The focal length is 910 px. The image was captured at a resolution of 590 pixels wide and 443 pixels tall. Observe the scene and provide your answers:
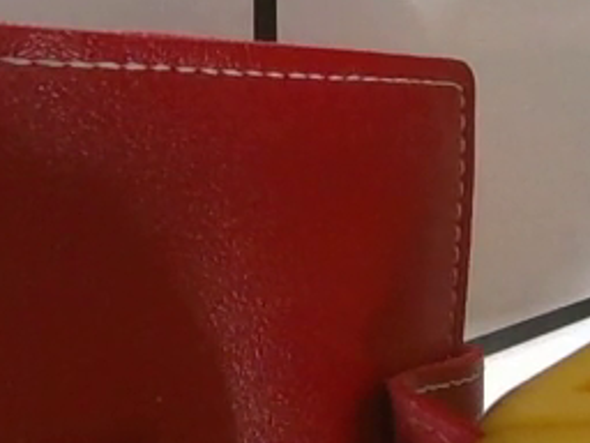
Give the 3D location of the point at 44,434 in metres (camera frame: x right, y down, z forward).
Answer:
(-0.023, 0.019, 0.083)

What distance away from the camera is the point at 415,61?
108mm

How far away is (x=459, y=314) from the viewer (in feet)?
0.399

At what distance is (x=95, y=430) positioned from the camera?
0.284ft

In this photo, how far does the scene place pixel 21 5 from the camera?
3.59 inches

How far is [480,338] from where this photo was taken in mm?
158

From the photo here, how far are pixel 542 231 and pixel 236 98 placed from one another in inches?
3.66

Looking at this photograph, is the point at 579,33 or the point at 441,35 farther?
the point at 579,33

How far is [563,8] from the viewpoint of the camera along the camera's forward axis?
164 millimetres

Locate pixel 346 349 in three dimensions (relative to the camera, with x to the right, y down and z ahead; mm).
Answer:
(6, 15, 107)

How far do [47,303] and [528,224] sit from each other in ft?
0.343

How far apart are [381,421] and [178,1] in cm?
5.6

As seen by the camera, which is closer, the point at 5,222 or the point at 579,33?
the point at 5,222

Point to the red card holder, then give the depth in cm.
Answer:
(180,254), 8.9 cm

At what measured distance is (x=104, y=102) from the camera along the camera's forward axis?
80 millimetres

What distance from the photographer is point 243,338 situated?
0.097m

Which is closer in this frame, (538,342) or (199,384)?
(199,384)

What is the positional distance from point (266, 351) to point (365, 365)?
0.016 m
